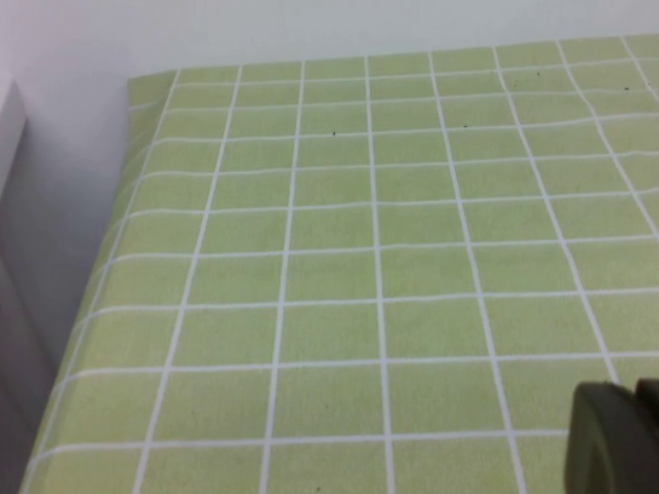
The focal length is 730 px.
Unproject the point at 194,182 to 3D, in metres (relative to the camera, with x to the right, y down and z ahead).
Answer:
(-0.073, -0.035, 0.395)

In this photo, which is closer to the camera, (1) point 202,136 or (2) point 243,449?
(2) point 243,449

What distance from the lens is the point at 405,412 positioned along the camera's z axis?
0.280 m

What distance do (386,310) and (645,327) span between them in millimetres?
107

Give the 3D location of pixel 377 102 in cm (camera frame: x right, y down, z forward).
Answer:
(2.9, -8.8, 44.3)

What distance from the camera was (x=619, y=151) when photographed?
1.286 ft

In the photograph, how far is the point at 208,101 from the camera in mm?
454

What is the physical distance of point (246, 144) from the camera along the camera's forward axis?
41.8 centimetres

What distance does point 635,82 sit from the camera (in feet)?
1.455

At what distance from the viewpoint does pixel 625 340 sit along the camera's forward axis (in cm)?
29.8

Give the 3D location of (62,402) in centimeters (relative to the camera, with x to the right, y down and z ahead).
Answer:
(-10.8, 6.3, 29.8)

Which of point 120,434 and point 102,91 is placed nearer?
point 120,434

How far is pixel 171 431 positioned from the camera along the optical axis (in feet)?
0.920

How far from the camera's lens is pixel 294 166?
400mm

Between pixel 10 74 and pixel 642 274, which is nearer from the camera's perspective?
pixel 642 274

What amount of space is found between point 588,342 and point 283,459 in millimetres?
132

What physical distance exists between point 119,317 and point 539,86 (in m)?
0.282

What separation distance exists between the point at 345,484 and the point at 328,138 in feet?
0.709

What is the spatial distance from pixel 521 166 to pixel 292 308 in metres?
0.152

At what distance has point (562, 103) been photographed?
1.413ft

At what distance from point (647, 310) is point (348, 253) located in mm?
133
